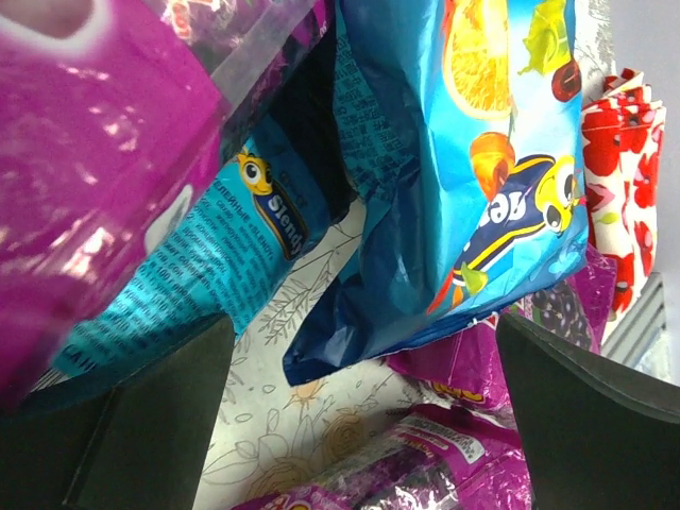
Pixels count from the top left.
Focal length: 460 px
Q: Is the claim 'the blue candy bag at (456, 96) is not on the right side of the photo' correct?
A: no
Q: Which vertical rule-of-thirds line is the blue candy bag at (456, 96) nearer to: right or left?
A: right
